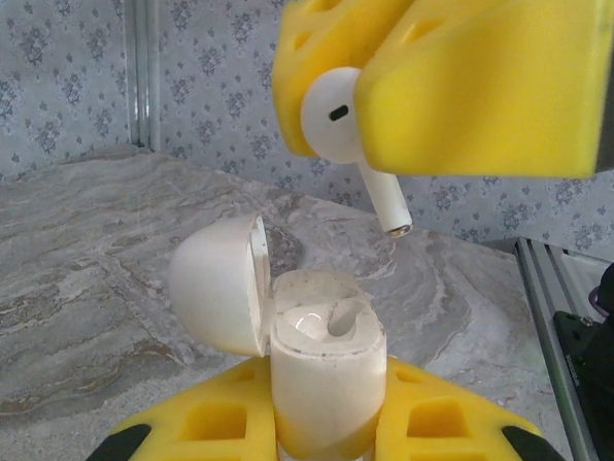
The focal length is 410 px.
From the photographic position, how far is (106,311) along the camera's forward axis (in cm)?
37.6

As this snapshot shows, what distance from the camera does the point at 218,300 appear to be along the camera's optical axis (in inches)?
2.45

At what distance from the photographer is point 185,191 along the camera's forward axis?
618mm

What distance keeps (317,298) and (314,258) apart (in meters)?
0.432

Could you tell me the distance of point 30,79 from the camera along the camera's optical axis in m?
0.576

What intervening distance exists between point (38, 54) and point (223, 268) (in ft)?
2.234

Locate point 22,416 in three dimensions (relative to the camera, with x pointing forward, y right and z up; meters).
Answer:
(0.278, -0.195, -0.127)

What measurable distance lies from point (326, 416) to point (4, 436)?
0.303 meters

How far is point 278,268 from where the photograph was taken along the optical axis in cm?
47.9

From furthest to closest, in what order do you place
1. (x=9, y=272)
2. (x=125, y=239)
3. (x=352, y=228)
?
(x=352, y=228)
(x=125, y=239)
(x=9, y=272)

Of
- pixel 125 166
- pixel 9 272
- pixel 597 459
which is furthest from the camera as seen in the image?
pixel 125 166

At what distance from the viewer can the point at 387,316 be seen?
43.5 centimetres

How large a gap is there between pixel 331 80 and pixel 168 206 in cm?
53.8

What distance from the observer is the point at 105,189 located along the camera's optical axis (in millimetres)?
583

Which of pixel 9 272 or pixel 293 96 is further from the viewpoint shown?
pixel 9 272

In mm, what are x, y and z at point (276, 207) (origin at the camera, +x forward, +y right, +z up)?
(618, -46, 34)

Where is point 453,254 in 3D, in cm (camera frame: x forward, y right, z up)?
(58.2, 21.4, -3.5)

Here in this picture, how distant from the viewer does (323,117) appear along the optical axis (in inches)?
2.62

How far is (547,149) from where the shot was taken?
6.1 centimetres

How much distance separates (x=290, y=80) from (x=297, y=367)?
4.7cm

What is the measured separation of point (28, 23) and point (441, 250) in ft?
2.140

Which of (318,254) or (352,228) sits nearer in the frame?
(318,254)

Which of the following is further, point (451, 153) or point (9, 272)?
point (9, 272)
